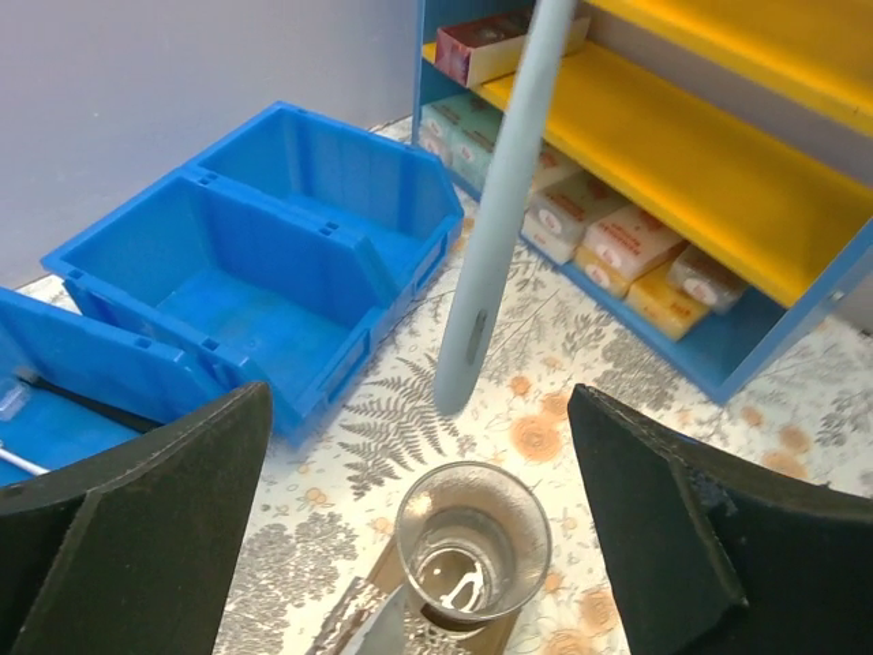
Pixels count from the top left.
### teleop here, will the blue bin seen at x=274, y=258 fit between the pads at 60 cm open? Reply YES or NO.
YES

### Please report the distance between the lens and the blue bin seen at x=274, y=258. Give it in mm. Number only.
512

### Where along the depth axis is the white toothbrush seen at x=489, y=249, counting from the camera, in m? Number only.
0.134

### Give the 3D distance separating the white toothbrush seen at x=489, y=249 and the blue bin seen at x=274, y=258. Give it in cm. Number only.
41.3

